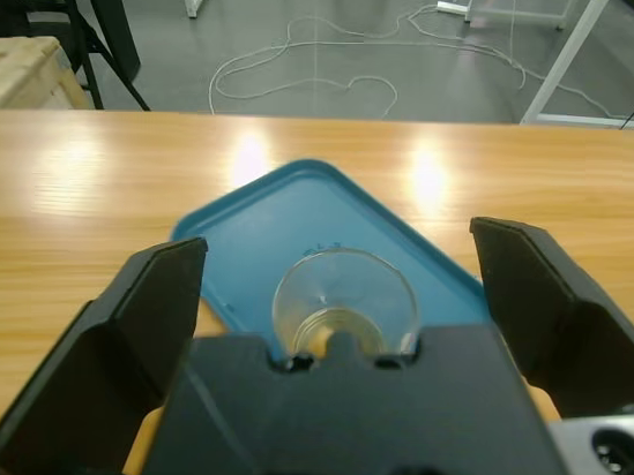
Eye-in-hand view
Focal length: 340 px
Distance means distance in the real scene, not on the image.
how far apart the point at (131, 25) and the point at (401, 197)
Reply in plain English. -> Just about 8.3 ft.
which one is more distant the point at (401, 197) or the point at (313, 444)
Reply in plain English. -> The point at (401, 197) is farther.
Depth to the point at (337, 42), please. Reply in plain English. -> I'd estimate 7.0 ft.
Could you estimate how far the point at (188, 48) is from the camera? Reply in plain English. -> I'd estimate 6.7 ft.
How far apart, point to point, are the point at (188, 48) and the point at (337, 42)? Reply in plain English. -> Straight line: 2.8 ft.
From the camera's point of view, which is nearer: the point at (1, 108) or the point at (374, 74)? Reply in plain English. -> The point at (1, 108).
Please tell me the depth of the point at (131, 25) as seen from the camera. Reply in plain English. -> Roughly 7.2 ft from the viewpoint.
